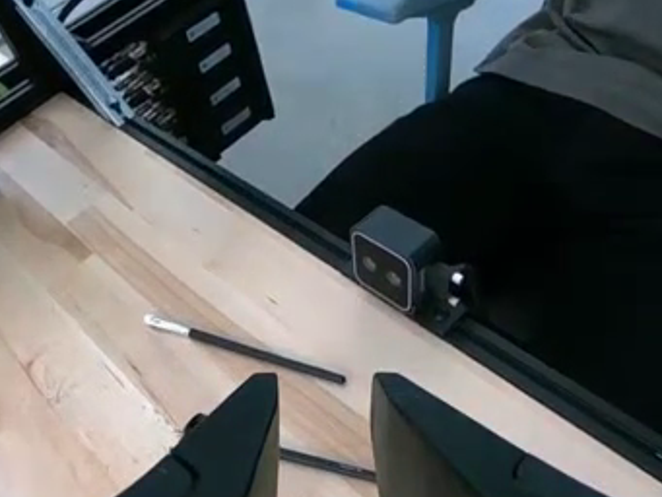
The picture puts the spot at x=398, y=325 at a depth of 37.0 cm.
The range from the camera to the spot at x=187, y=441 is 7.5 cm.
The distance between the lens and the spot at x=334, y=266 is 40.5 cm.
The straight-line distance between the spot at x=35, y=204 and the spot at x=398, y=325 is 31.8 cm.
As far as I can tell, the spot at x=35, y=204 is 49.6 cm from the camera.
